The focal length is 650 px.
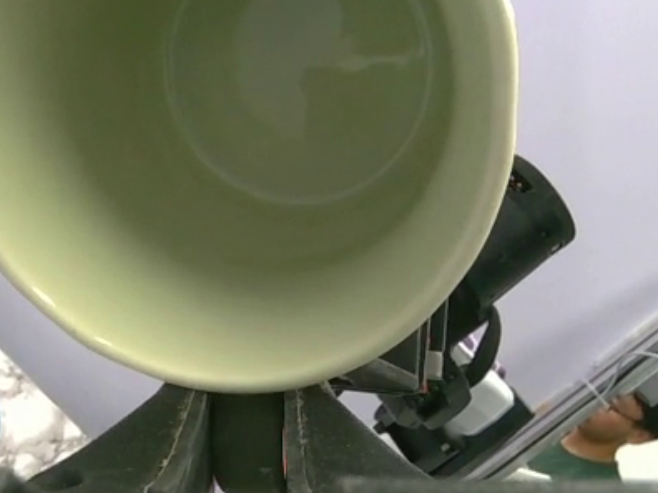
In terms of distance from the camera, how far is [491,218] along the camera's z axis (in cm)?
10.5

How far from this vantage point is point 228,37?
6.46 inches

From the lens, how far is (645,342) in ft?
2.665

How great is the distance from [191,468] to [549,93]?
0.777m

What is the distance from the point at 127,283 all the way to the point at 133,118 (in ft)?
0.153

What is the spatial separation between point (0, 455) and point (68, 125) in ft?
2.085

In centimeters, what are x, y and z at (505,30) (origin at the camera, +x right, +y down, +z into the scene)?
(2.5, -3.1, 9.5)

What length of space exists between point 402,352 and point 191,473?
135 mm

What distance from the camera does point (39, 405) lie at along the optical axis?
75.5 centimetres

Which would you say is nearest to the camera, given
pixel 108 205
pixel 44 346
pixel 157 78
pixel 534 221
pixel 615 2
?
pixel 108 205

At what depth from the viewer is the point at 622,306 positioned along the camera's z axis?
2.749 feet

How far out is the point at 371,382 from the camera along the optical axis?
0.195 metres

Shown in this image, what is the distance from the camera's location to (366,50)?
16.5 centimetres

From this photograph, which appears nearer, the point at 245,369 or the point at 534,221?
the point at 245,369

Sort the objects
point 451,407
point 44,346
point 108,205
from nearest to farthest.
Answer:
point 108,205 → point 451,407 → point 44,346

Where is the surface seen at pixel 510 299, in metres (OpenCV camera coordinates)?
(0.226, 0.067, 0.828)

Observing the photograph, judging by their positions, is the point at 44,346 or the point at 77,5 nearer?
the point at 77,5

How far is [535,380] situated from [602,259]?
0.174m

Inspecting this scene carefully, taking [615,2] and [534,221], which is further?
[615,2]

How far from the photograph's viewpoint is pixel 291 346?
0.117 m

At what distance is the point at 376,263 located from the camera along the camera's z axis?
0.434ft

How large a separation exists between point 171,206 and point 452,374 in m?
0.240

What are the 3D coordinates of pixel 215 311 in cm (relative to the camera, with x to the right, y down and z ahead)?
(-2.3, 1.3, 12.8)
